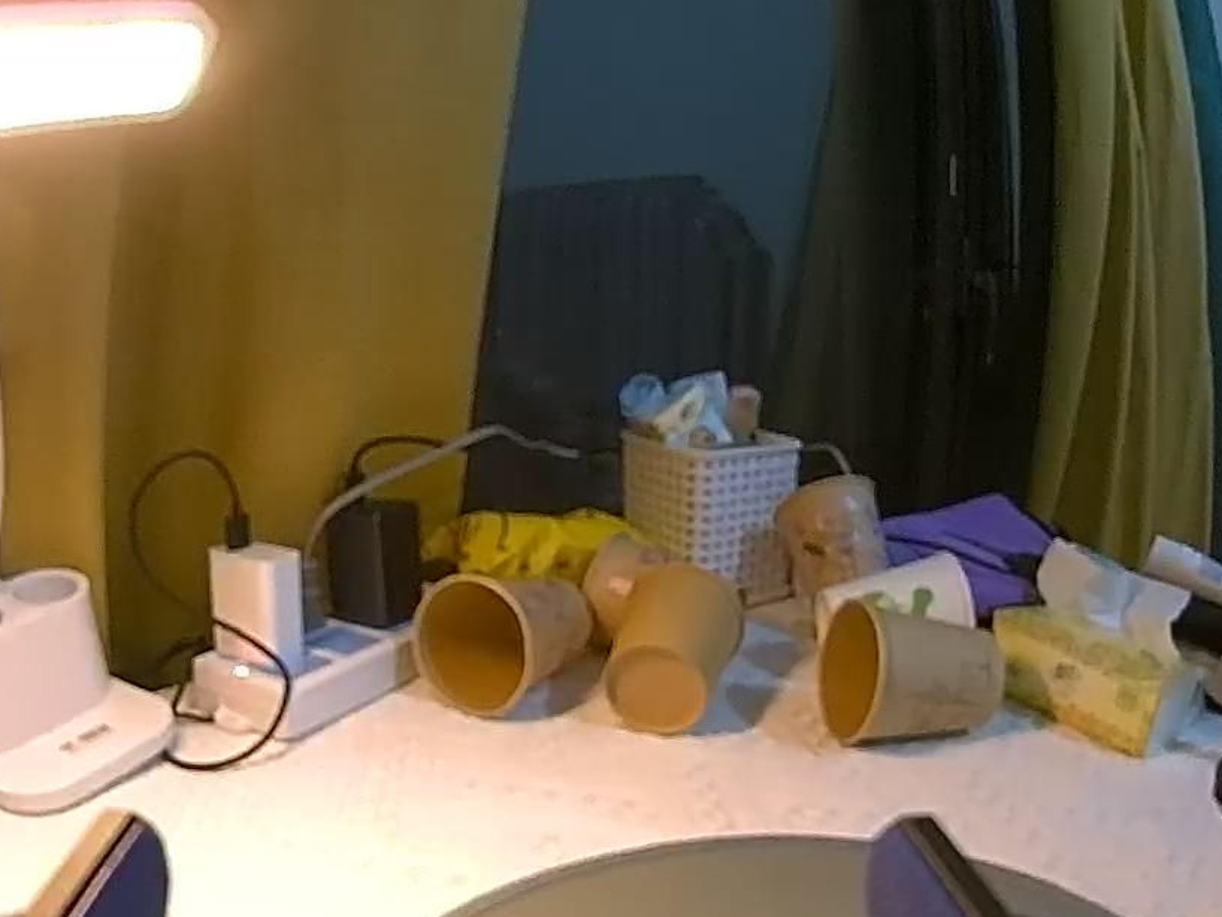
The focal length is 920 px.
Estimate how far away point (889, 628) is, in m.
0.412
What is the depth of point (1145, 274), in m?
0.953
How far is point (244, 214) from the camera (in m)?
0.437
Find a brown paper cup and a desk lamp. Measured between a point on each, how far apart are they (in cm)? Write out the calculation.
Brown paper cup: at (495, 639), depth ≈ 48.7 cm
Desk lamp: at (38, 707), depth ≈ 38.5 cm
Offset in the image plane ≈ 21.4 cm
Depth offset = 48.7 − 38.5 = 10.2 cm
Total distance = √(offset in the image plane² + depth offset²) = √(21.4² + 10.2²) = 23.7 cm
